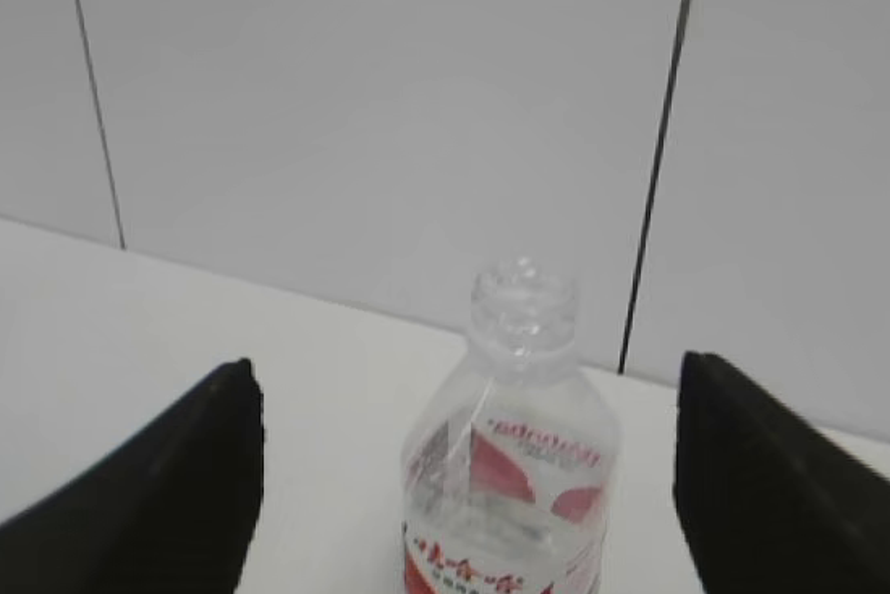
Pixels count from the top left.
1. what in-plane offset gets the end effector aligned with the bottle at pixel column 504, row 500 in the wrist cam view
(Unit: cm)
Shift 1.1cm to the right and 8.4cm down.
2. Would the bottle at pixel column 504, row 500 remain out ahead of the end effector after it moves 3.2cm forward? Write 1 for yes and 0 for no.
1
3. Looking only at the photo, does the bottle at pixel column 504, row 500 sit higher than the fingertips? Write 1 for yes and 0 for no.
0.
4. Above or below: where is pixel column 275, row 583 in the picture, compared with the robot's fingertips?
Pixel column 275, row 583 appears below the robot's fingertips in the picture.
